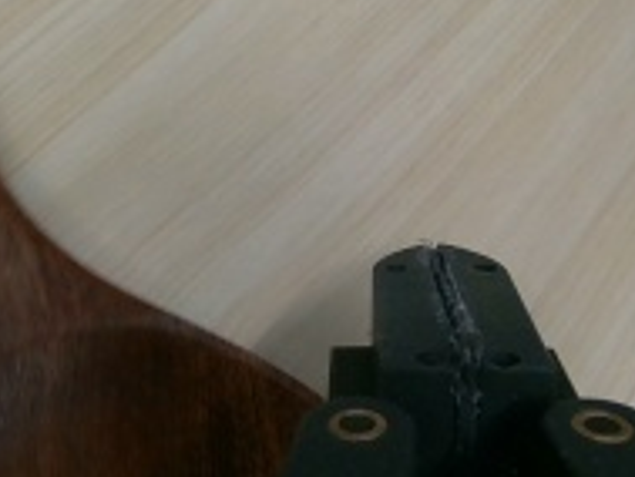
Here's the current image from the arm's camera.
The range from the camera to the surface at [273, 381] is nine centimetres.
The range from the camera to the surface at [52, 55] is thirteen centimetres.
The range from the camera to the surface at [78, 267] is ten centimetres.
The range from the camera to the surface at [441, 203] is thirteen centimetres.
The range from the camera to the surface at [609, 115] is fourteen centimetres.
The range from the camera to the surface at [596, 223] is thirteen centimetres.
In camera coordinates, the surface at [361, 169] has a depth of thirteen centimetres.
